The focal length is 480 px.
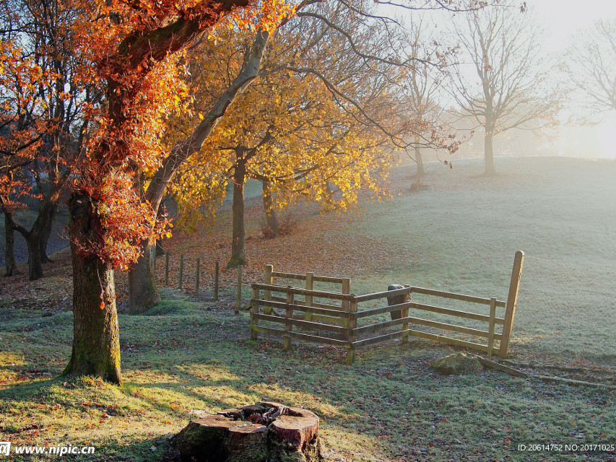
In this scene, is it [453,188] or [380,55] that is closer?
[380,55]

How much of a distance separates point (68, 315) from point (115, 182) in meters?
7.92

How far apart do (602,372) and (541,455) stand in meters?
3.63

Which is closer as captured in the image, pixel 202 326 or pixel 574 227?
pixel 202 326

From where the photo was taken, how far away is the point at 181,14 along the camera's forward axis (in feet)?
22.7

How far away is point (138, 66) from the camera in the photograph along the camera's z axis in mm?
6543

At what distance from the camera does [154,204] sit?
368 inches

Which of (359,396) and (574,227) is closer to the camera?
(359,396)

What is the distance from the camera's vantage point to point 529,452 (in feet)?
19.8

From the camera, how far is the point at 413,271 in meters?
19.9

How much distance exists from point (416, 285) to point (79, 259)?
12.9m

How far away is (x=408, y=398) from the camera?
26.1 ft

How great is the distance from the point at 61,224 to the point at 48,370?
132 feet

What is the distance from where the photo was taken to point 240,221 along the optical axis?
21.3 metres

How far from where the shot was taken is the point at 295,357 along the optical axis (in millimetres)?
10245

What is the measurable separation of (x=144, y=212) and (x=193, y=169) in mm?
11697

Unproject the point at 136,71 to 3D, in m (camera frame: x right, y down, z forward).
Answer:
(-2.32, -2.16, 6.56)

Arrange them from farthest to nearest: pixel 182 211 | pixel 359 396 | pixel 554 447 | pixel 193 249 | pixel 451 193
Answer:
pixel 451 193
pixel 193 249
pixel 182 211
pixel 359 396
pixel 554 447

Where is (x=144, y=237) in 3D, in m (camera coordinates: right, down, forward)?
(-2.28, 0.09, 6.71)

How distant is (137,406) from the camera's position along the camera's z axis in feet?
20.8

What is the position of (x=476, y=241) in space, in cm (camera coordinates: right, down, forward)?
(819, 51, 2324)

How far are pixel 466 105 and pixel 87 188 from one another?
152 feet

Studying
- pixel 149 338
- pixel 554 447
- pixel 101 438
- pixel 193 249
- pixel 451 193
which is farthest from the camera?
pixel 451 193
